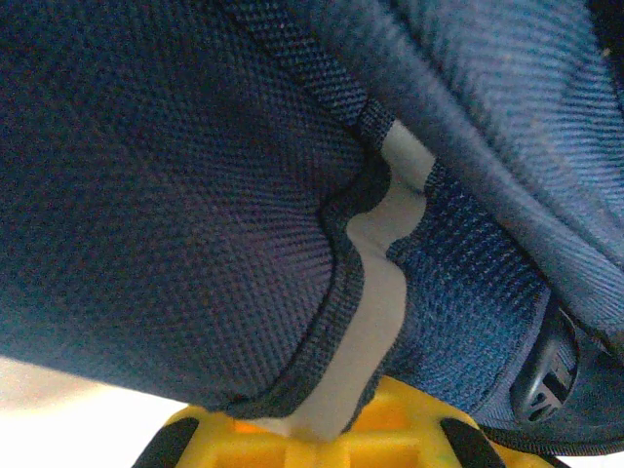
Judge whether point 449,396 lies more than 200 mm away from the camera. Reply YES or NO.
NO
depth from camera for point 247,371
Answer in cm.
approx. 6 cm
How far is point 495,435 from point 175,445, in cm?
approx. 10 cm
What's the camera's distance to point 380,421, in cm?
approx. 7 cm
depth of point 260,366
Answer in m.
approx. 0.06 m
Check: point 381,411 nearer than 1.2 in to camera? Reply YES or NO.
NO
